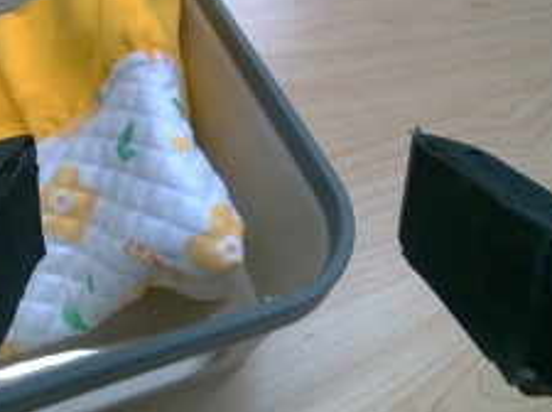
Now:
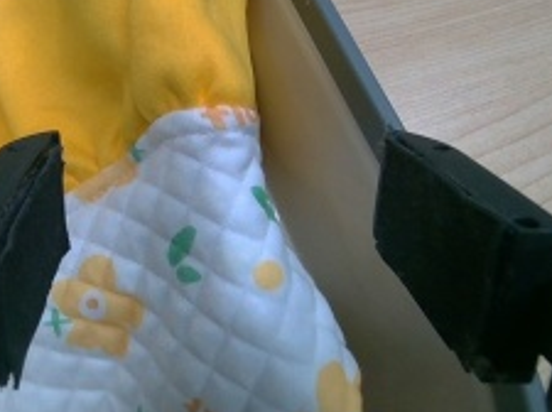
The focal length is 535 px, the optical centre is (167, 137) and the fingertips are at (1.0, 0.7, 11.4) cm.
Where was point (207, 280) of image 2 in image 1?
[140, 153]
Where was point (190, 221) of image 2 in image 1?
[131, 120]
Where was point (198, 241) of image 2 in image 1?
[136, 130]
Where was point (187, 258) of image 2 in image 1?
[128, 145]
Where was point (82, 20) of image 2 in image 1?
[69, 19]
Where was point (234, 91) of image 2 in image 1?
[162, 43]
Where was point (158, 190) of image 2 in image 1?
[112, 111]
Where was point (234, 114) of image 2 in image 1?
[161, 54]
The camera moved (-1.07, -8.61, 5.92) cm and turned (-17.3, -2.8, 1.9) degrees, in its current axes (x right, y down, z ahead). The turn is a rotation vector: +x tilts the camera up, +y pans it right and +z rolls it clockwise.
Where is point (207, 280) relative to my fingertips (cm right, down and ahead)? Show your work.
Match in image 1: (140, 153)
Lens distortion: small
Without the rotation = (140, 153) rotated by (17.3, 2.8, -1.9) degrees = (164, -12)
Shift in y = -12 - 280 = -292 px
Pixels from centre = -12 - 137 = -149 px
Depth = (focal length * move down - pixels from centre * move ahead) / shift = (535 * (-8.61) - (-149) * 5.92) / (-292) = (-4606.35 - (-882.08)) / (-292) = -3724.27 / (-292) = 12.8 cm
Right of the camera = (x - centre x) * depth / focal length = (207 - 167) * 12.8 / 535 = 1.0 cm
Down from the camera = (y - centre y) * depth / focal length = (280 - 137) * 12.8 / 535 = 3.4 cm
Offset = (right, down, depth) - fingertips = (1.0, 3.4, 12.8) - (1.0, 0.7, 11.4) = (0.0, 2.7, 1.4) cm
Between the fingers? no
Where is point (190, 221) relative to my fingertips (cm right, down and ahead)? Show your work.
Match in image 1: (131, 120)
Lens distortion: small
Without the rotation = (131, 120) rotated by (17.3, 2.8, -1.9) degrees = (153, -47)
Shift in y = -47 - 221 = -268 px
Pixels from centre = -47 - 137 = -184 px
Depth = (focal length * move down - pixels from centre * move ahead) / shift = (535 * (-8.61) - (-184) * 5.92) / (-268) = (-4606.35 - (-1089.28)) / (-268) = -3517.07 / (-268) = 13.1 cm
Right of the camera = (x - centre x) * depth / focal length = (190 - 167) * 13.1 / 535 = 0.6 cm
Down from the camera = (y - centre y) * depth / focal length = (221 - 137) * 13.1 / 535 = 2.1 cm
Offset = (right, down, depth) - fingertips = (0.6, 2.1, 13.1) - (1.0, 0.7, 11.4) = (-0.4, 1.4, 1.7) cm
Between the fingers? maybe
